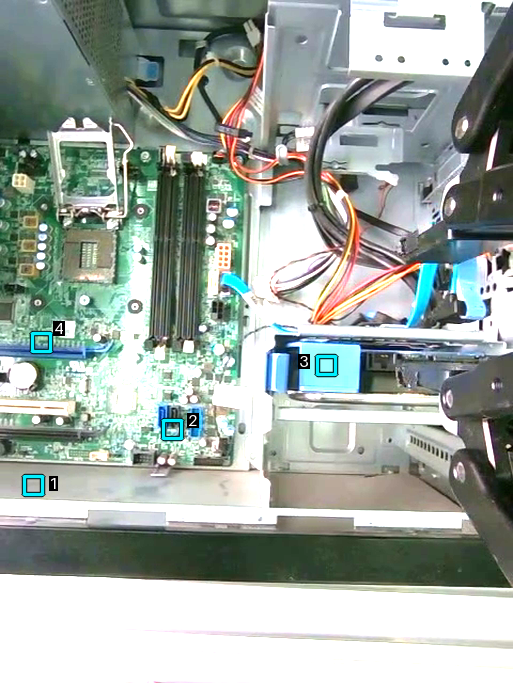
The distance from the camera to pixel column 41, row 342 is 0.33 m.
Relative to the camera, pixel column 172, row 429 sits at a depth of 0.33 m.
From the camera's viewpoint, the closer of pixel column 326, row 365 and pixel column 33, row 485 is pixel column 326, row 365.
